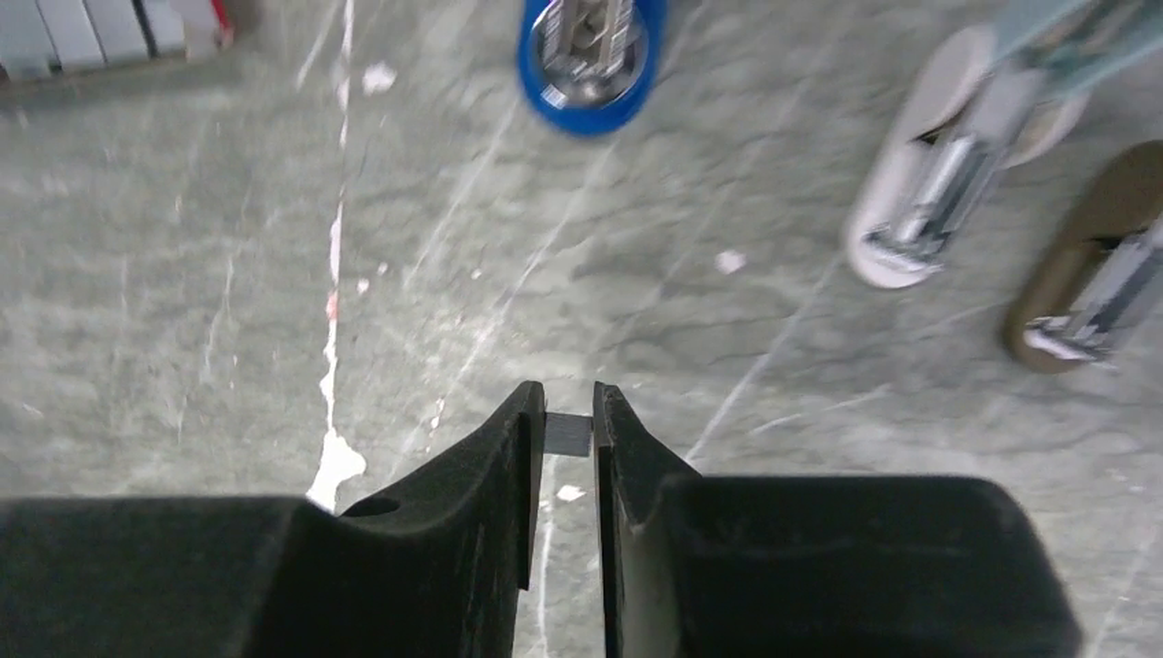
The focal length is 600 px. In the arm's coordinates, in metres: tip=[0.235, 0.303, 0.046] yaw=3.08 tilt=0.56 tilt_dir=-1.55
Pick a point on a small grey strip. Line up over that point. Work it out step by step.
Small grey strip: at (569, 433)
Where the gripper would land: (581, 346)
Gap right in the image ≈ 0.000 m
Gap up in the image ≈ -0.010 m
Image right, in the arm's axes = (cos(yaw), sin(yaw)) = (cos(3.08), sin(3.08)) = (-0.998, 0.062)
Image up, in the arm's axes = (-sin(yaw), cos(yaw)) = (-0.062, -0.998)
Move = gap right · image right + gap up · image up = 0.000 · (-0.998, 0.062) + (-0.010) · (-0.062, -0.998) = (0.001, 0.010) m
Target = tip + move = (0.235, 0.303) + (0.001, 0.010) = (0.236, 0.313) m
Length of the move = √(0.001² + 0.010²) = 0.010 m
Lined up already (within 0.02 m)? 0.010 < 0.02, so yes
